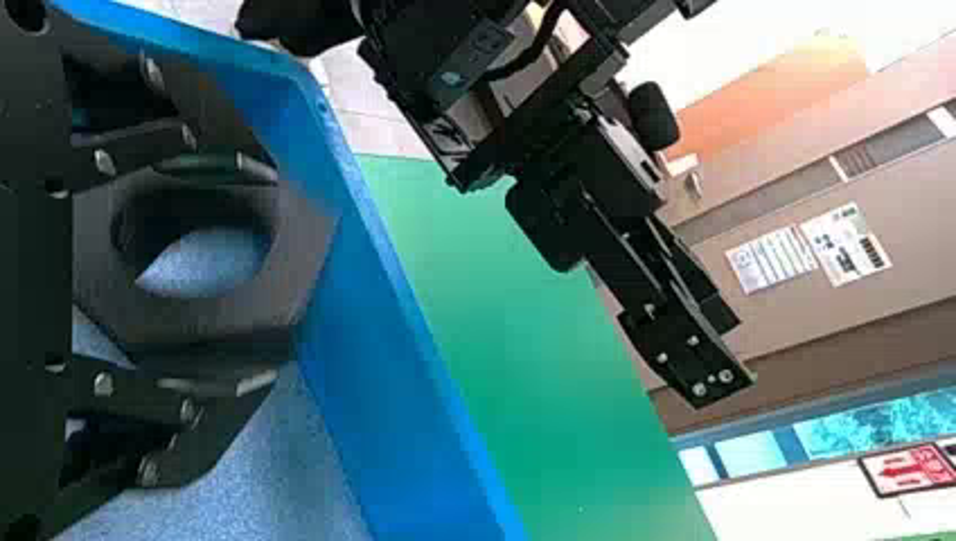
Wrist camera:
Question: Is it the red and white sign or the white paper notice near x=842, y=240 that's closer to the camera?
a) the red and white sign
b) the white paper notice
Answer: a)

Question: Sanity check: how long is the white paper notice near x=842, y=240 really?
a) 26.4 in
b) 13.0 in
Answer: b)

